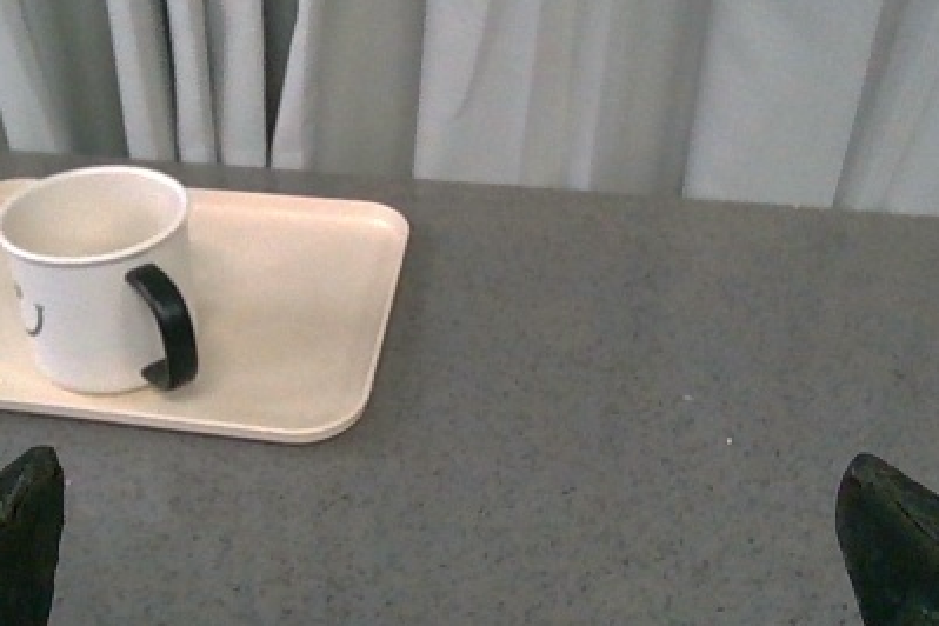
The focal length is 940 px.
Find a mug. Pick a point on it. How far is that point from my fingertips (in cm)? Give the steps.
Where the fingertips would meet: at (448, 480), depth ~ 10.0 cm
Mug: at (95, 236), depth ~ 50.9 cm
Ahead = object depth - fingertip depth = 50.9 - 10.0 = 40.9 cm
Right of the fingertips ~ -16.0 cm
Down from the fingertips ~ -4.1 cm
Total distance = sqrt(ahead**2 + right**2 + down**2) = sqrt(40.9**2 + (-16.0)**2 + (-4.1)**2) = 44.1 cm
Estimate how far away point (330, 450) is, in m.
0.448
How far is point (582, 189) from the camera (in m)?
0.673
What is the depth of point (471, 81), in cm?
61.5
